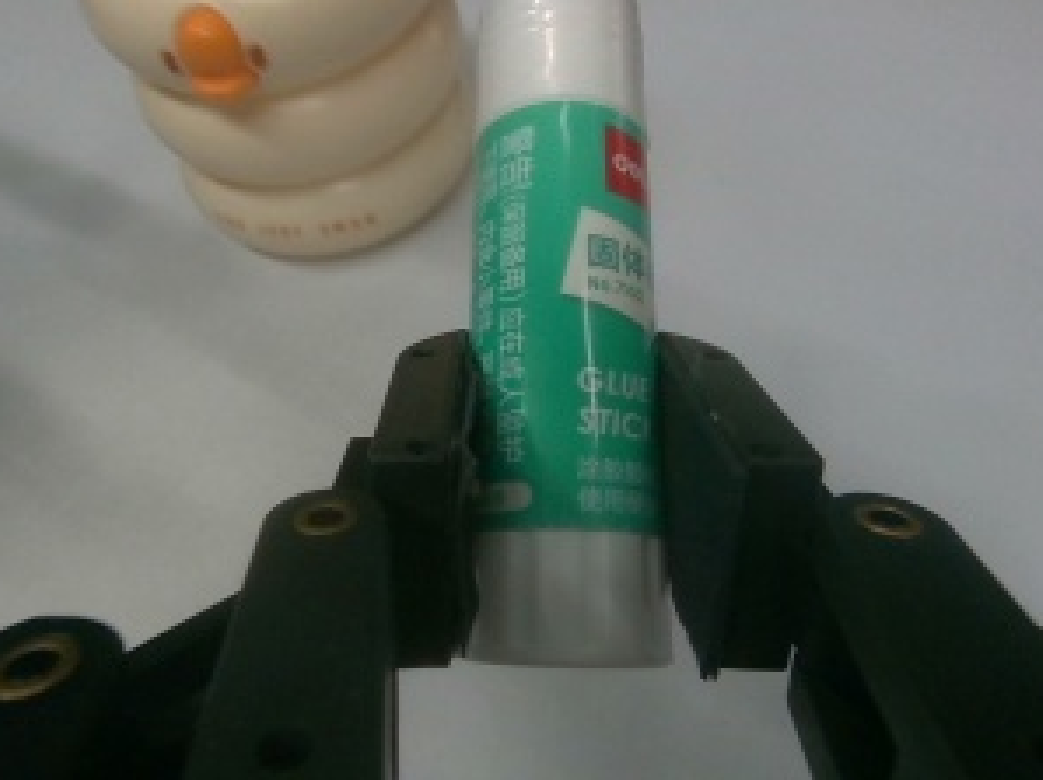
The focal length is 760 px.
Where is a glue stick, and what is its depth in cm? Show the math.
Pixel: (572, 578)
Edges: (473, 312), (651, 315)
Size in pixels = √((651 - 473)² + (315 - 312)²) = 178 px
True size ≈ 1.9 cm
Depth = focal length · true size / size in pixels = 760 · 1.9 / 178 = 8.1 cm
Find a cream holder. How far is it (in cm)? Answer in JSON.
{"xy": [281, 40], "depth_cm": 18.4}
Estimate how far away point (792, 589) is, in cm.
7.0
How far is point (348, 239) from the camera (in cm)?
24.1
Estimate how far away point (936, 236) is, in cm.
23.5
